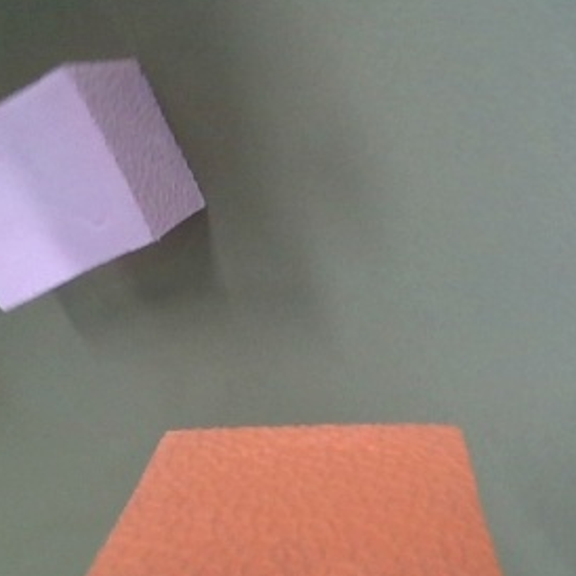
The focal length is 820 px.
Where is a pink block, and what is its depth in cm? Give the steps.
Location: (68, 177)
Edge pixels: (16, 93), (102, 264)
Apparent size = sqrt((102 - 16)^2 + (264 - 93)^2) = 191 px
Actual size ≈ 6.0 cm
Depth = focal length * actual size / apparent size = 820 * 6.0 / 191 = 25.8 cm
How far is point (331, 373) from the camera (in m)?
0.332
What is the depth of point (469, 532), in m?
0.129
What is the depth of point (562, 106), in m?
0.288
